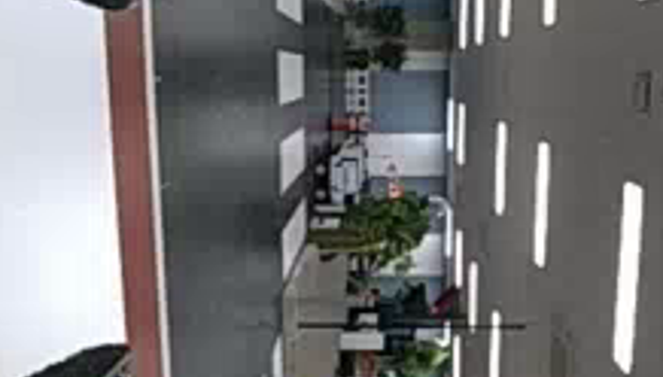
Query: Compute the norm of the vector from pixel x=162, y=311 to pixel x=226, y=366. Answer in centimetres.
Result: Around 142.8 cm
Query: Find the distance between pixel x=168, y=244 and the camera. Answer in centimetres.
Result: Around 344.3 cm
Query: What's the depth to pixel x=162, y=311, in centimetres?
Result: Around 335.0 cm
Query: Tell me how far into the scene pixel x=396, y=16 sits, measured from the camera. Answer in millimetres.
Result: Around 11465 mm
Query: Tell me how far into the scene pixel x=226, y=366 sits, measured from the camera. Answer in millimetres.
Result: Around 4634 mm
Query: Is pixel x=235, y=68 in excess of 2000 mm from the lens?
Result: Yes
